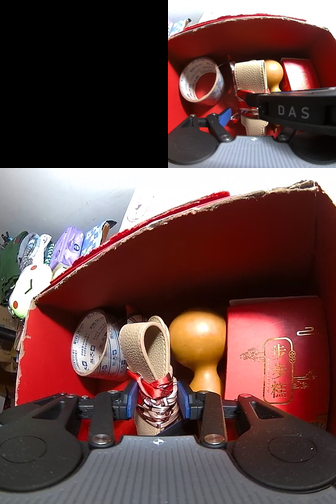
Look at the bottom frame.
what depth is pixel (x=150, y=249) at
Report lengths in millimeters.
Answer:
119
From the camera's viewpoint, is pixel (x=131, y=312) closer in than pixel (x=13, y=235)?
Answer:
Yes
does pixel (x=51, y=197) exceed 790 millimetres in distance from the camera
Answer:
No
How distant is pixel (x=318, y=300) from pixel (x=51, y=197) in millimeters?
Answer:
720
